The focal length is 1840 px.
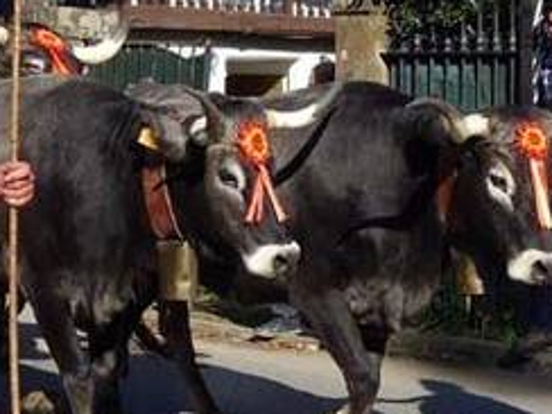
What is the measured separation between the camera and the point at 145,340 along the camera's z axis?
32.2ft

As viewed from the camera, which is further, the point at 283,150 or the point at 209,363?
the point at 209,363

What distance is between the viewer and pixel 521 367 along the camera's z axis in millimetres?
10640

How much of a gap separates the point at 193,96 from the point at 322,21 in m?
17.2

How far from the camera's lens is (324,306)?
7.71m

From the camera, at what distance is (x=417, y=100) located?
7960mm

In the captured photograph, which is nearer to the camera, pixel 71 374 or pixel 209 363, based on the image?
pixel 71 374

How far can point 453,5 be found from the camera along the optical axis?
15.6m

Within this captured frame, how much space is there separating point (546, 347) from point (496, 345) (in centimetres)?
35

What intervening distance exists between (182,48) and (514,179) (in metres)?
16.3

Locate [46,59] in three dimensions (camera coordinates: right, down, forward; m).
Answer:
(-1.18, -0.76, 9.61)

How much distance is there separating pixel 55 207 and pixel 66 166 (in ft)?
0.59

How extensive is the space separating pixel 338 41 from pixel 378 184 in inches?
250

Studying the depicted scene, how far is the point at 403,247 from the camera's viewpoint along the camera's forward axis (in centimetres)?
783

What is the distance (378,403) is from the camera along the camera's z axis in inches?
373

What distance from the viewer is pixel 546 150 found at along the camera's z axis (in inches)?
294

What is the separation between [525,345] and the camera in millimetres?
10758

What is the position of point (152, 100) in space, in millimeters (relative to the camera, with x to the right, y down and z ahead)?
(-520, -451, 7862)

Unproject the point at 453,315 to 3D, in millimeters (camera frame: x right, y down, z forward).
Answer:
(1117, 685, 11555)

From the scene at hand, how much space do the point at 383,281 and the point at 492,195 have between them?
0.65 metres
